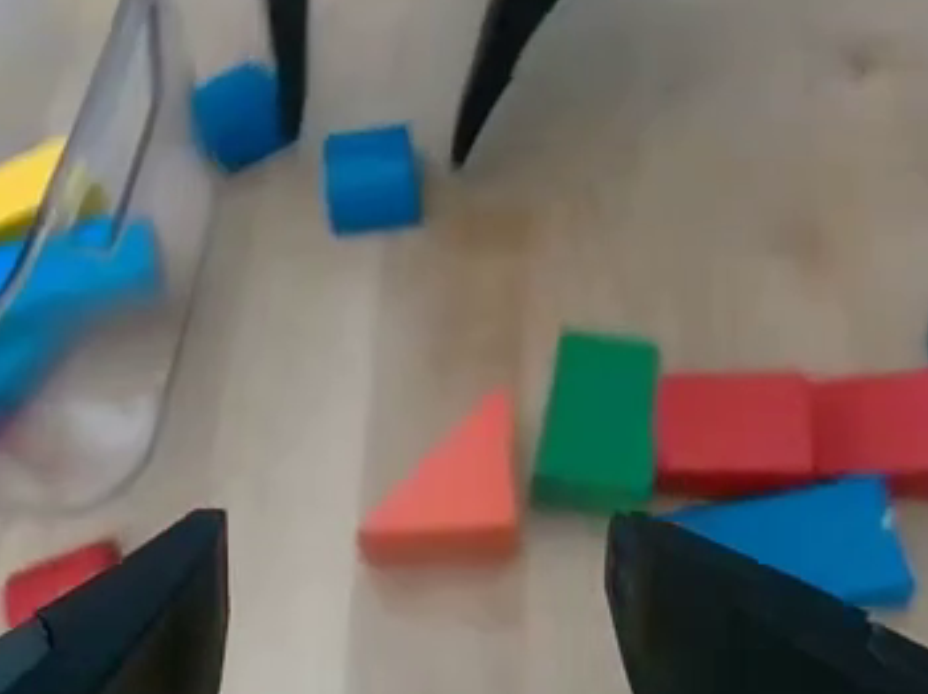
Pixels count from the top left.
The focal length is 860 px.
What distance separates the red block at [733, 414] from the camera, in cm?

about 22.4 cm

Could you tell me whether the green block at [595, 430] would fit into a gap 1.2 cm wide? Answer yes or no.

no

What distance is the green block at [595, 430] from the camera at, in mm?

about 232 mm

